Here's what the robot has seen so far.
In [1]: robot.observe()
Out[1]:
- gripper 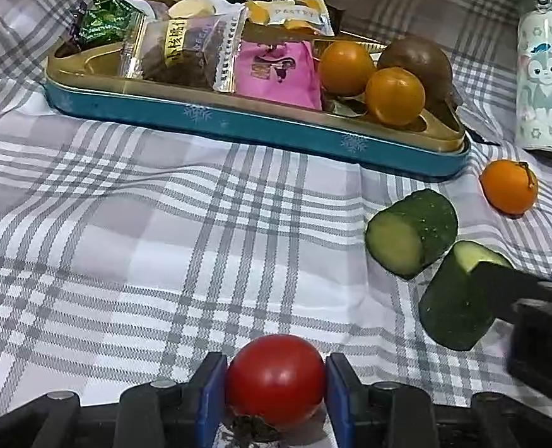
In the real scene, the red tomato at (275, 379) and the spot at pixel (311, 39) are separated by 0.309m, point to point.
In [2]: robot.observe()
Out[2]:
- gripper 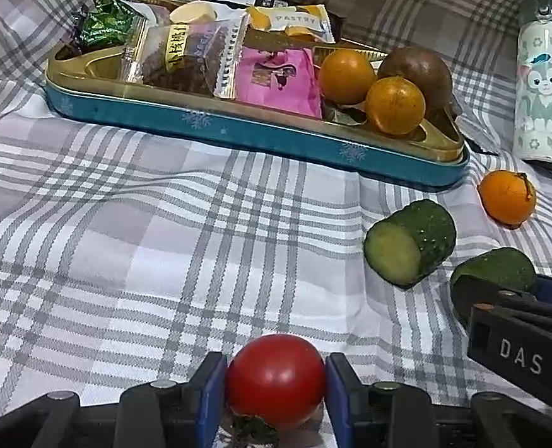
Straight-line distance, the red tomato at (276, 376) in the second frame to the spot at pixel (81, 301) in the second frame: 0.093m.
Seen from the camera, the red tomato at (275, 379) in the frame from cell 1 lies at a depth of 0.134m.
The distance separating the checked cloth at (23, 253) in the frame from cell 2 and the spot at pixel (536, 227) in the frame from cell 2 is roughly 0.328m.
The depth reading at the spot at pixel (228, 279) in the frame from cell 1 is 0.205m.
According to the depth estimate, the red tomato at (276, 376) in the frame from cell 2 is 0.135m from the camera.
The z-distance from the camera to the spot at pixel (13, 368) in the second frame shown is 0.149m.
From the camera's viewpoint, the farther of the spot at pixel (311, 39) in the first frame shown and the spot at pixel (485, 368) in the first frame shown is the spot at pixel (311, 39) in the first frame shown.
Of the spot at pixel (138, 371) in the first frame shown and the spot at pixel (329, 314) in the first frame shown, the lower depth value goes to the spot at pixel (138, 371) in the first frame shown.
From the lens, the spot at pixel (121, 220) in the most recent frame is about 0.219m away.
